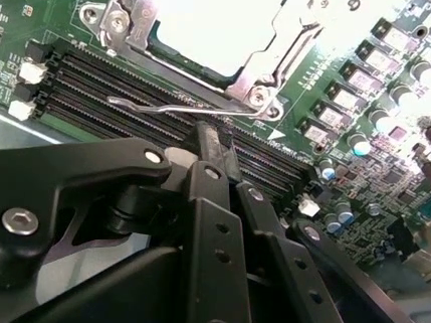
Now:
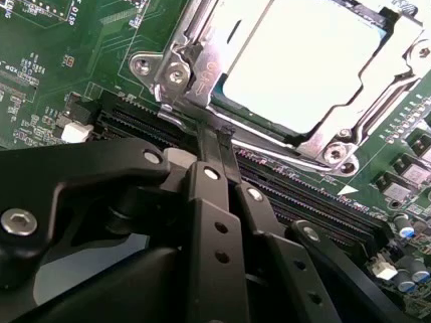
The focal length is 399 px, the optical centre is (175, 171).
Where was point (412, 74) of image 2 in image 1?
[317, 24]
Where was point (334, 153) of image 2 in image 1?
[258, 96]
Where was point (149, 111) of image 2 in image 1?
[98, 57]
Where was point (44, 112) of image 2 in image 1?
[8, 57]
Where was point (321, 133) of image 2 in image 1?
[245, 77]
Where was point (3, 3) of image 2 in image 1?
out of view
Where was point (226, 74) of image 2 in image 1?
[159, 21]
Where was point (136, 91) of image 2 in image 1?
[86, 39]
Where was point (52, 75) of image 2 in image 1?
[14, 24]
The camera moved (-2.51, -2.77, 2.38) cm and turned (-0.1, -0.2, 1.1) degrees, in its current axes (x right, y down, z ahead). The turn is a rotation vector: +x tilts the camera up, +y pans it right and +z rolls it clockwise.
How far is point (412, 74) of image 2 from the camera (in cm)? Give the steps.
Same point in image 1: (317, 24)
Lens distortion: small
With the camera's turn undone = (317, 24) rotated by (0.1, 0.2, -1.1) degrees = (316, 20)
Shift in x = 316 - 412 = -96 px
Pixels from centre = 316 - 175 = 141 px
Depth = (focal length * move right - pixels from centre * move ahead) / shift = (399 * (-2.51) - 141 * 2.38) / (-96) = (-1001.49 - 335.58) / (-96) = -1337.07 / (-96) = 13.9 cm
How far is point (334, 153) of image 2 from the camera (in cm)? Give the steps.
Same point in image 1: (258, 96)
Lens distortion: small
With the camera's turn undone = (258, 96) rotated by (0.1, 0.2, -1.1) degrees = (258, 94)
Shift in x = 258 - 334 = -76 px
Pixels from centre = 258 - 175 = 83 px
Depth = (focal length * move right - pixels from centre * move ahead) / shift = (399 * (-2.51) - 83 * 2.38) / (-76) = (-1001.49 - 197.54) / (-76) = -1199.03 / (-76) = 15.8 cm
